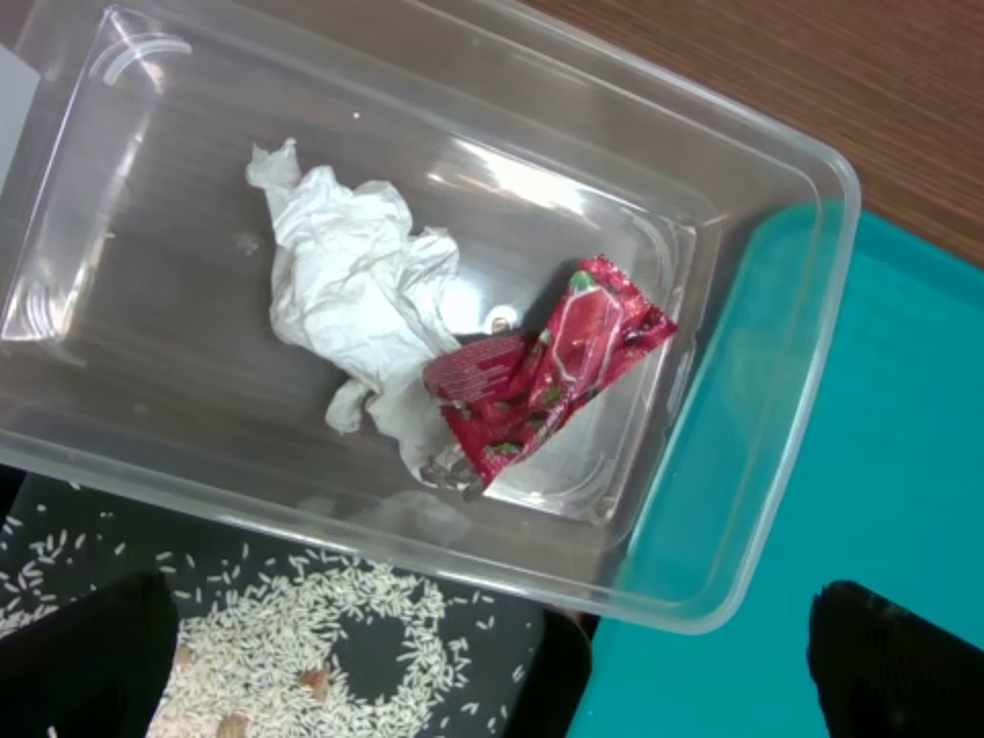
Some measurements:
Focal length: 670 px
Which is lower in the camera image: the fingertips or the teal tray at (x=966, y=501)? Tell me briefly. In the camera image, the fingertips appear lower than the teal tray at (x=966, y=501).
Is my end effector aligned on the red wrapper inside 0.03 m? No.
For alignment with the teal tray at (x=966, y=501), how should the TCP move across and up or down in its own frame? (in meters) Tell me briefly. Move 0.274 m right and 0.165 m down.
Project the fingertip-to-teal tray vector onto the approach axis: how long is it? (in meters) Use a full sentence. In the pointing direction, the distance still to close between the jaws and the teal tray is 0.242 m.
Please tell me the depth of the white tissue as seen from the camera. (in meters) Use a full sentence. The distance from the camera to the white tissue is 0.262 m.
